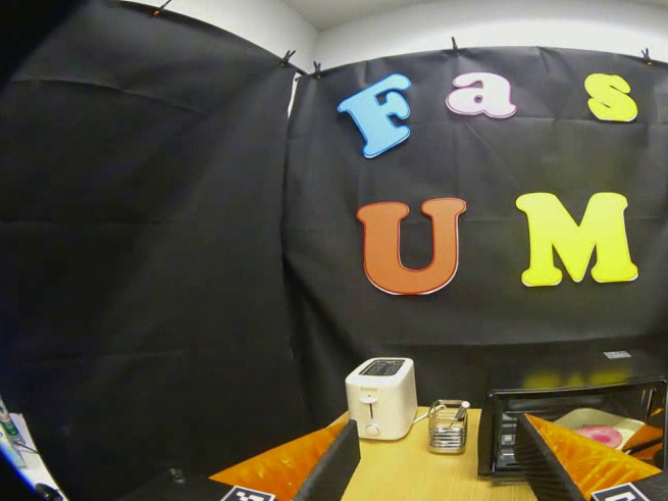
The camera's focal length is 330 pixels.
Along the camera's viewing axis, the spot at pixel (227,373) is 78.1 cm out.
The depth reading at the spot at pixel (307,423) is 90.2 cm.
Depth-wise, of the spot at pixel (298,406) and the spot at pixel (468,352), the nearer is the spot at pixel (468,352).
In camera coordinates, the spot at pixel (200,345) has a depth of 74.9 cm.
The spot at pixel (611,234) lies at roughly 66.3 cm from the camera.
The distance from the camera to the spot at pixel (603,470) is 5.3 cm.
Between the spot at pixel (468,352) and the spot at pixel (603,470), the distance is 79.9 cm.
